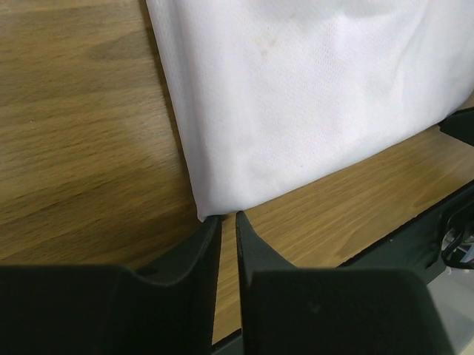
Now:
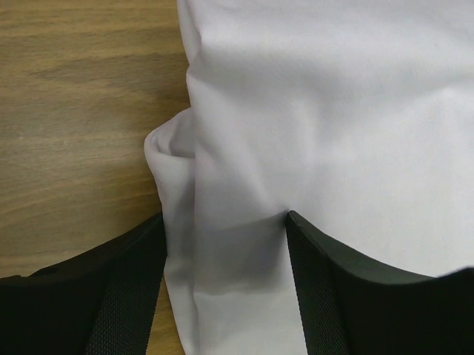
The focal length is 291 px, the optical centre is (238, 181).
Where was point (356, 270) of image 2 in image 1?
on the gripper
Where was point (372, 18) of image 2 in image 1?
out of view
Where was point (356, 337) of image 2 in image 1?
on the gripper
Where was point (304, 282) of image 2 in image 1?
on the gripper
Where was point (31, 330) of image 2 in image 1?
on the gripper
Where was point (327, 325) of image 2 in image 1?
on the gripper
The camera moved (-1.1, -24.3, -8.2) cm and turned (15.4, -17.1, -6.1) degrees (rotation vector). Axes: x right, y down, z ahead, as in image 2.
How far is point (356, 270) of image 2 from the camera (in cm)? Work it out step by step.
In image 1: it moves with the camera, so can't triangulate
Estimated depth ≈ 7.3 cm
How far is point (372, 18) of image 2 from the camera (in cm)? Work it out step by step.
In image 1: out of view, so can't triangulate
Estimated depth ≈ 13.6 cm
